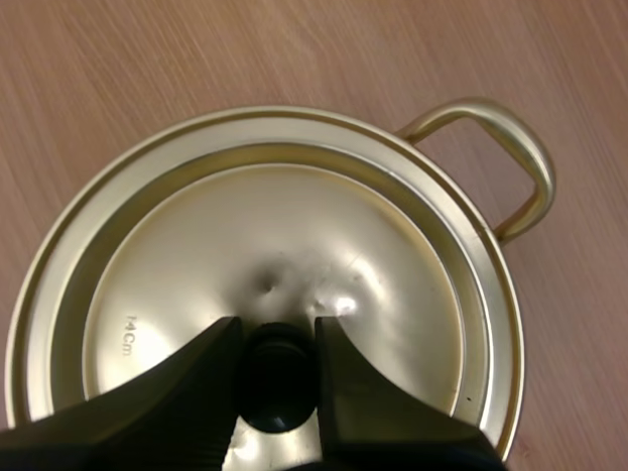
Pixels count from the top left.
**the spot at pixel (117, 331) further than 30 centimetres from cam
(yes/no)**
no

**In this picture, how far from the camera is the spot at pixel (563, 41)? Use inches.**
9 inches

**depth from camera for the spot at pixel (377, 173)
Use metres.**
0.14 metres

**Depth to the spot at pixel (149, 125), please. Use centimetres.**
20 centimetres

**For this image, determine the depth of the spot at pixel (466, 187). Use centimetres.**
21 centimetres

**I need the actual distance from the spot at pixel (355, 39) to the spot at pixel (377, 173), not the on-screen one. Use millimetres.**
110 millimetres

